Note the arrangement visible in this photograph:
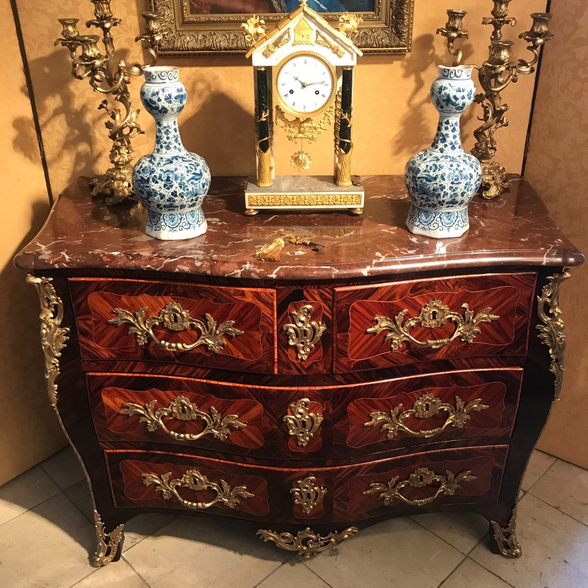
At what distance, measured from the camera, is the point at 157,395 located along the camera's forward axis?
5.27 feet

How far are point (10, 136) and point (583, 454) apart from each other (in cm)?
238

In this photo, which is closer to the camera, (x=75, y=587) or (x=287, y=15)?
(x=287, y=15)

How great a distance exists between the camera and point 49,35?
1829mm

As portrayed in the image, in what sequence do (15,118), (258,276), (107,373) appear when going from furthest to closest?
(15,118), (107,373), (258,276)

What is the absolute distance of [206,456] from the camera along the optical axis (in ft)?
5.53

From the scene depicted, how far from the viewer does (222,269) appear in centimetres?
137

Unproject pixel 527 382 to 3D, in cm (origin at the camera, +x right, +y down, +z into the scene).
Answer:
(65, 25, 159)

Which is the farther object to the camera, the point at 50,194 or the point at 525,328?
the point at 50,194

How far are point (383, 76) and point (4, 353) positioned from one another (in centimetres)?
164

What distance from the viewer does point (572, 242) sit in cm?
198

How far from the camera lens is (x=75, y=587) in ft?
5.99

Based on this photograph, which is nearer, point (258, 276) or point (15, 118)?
point (258, 276)

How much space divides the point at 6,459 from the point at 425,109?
6.56 feet

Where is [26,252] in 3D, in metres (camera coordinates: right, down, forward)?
(-0.66, -0.10, 1.42)

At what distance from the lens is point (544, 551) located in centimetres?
192

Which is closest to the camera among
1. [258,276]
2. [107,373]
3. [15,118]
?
[258,276]

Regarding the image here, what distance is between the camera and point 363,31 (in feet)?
5.83

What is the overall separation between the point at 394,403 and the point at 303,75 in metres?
0.92

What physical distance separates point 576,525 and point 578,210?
43.1 inches

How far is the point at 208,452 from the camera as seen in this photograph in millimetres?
1680

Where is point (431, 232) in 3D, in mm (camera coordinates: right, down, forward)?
(359, -159, 1496)

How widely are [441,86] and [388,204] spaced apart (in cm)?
41
